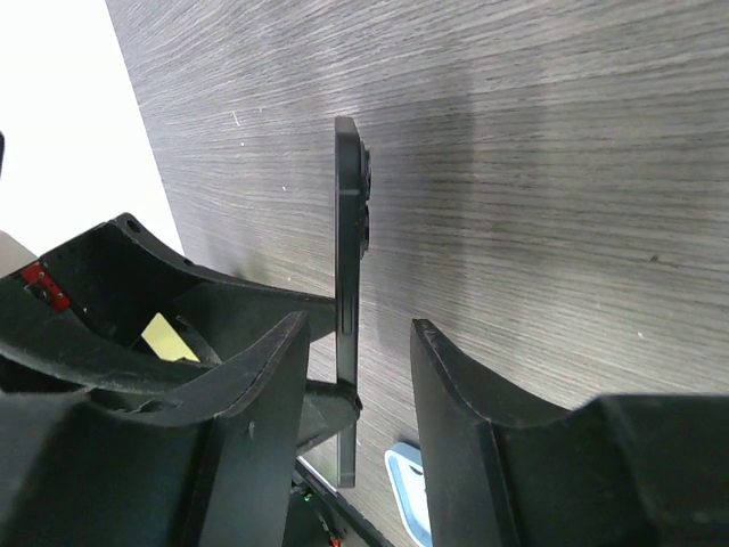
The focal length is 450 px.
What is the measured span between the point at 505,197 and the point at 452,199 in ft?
0.082

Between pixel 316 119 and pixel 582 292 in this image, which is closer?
pixel 582 292

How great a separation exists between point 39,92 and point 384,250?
464 millimetres

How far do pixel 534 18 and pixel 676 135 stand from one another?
5.3 centimetres

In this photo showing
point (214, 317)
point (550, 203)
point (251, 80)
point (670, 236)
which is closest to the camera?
point (670, 236)

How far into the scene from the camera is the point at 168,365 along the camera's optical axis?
0.468 ft

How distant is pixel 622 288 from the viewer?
5.50 inches

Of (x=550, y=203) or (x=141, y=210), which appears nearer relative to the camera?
(x=550, y=203)

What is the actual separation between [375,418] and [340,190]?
213mm

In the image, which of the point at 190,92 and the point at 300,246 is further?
the point at 190,92

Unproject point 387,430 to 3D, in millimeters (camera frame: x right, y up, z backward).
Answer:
(14, -104, -294)

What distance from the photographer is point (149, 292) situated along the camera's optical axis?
212 millimetres

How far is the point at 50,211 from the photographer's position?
499mm

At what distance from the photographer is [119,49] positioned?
46.5 cm

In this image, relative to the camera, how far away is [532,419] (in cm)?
6.6

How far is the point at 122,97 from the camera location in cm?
50.9

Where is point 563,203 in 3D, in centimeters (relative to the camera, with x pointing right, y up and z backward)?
(6.5, 2.3, -14.5)

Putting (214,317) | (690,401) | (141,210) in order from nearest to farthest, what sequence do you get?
(690,401)
(214,317)
(141,210)

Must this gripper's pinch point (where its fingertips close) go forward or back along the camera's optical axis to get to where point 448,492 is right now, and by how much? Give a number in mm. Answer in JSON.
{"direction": "back", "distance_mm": 71}

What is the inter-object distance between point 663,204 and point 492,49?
2.83 inches

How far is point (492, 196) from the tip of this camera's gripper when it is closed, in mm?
70

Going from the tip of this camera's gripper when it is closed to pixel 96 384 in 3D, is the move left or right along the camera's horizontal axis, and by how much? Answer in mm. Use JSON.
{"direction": "left", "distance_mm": 75}

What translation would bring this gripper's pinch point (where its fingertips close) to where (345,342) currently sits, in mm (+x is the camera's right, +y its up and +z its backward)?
(-4, -5, -1)

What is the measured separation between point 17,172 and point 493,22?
53.1 centimetres

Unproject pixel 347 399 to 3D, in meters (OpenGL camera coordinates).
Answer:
(-0.006, -0.044, -0.155)

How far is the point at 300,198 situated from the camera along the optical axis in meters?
0.276

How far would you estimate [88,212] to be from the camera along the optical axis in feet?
1.708
